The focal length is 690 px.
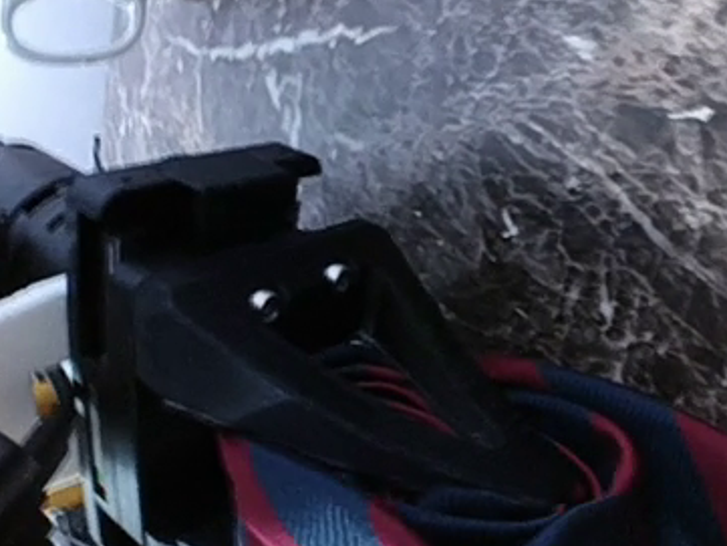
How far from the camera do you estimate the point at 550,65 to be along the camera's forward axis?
13.0 cm

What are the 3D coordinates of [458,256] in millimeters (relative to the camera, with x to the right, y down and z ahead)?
(22, -4, 162)

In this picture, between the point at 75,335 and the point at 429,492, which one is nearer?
the point at 429,492

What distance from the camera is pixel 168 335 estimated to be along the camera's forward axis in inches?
4.52

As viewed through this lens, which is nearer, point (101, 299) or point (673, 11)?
point (673, 11)

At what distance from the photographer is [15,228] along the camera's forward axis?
0.168 metres

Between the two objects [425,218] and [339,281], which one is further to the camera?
[425,218]

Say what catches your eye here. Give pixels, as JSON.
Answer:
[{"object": "tie", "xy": [713, 500]}]

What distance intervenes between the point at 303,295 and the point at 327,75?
0.346 ft

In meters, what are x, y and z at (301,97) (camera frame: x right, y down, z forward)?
(-0.022, -0.060, 0.234)

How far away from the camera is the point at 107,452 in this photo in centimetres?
13.6

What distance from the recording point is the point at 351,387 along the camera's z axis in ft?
0.381

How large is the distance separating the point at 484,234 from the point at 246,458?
0.241ft

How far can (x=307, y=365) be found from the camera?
117mm

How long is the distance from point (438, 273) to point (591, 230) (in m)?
0.051

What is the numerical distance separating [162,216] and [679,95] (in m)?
0.100

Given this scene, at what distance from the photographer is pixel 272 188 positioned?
0.510ft

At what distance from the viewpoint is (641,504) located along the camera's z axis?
0.105m
